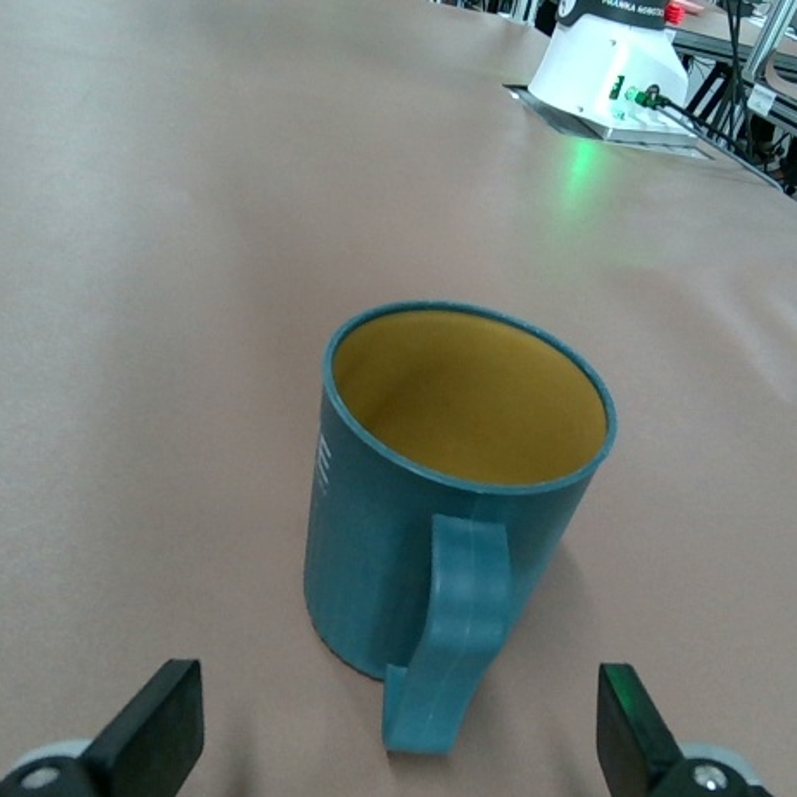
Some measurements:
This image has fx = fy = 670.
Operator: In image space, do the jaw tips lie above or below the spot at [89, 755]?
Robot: above
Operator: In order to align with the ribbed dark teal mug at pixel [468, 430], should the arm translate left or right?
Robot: right
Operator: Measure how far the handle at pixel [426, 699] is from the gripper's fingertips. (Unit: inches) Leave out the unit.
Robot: 0.3
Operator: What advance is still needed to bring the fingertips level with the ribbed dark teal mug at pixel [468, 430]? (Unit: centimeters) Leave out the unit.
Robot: 7.0
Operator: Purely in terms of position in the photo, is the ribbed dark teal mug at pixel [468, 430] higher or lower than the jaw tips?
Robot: higher
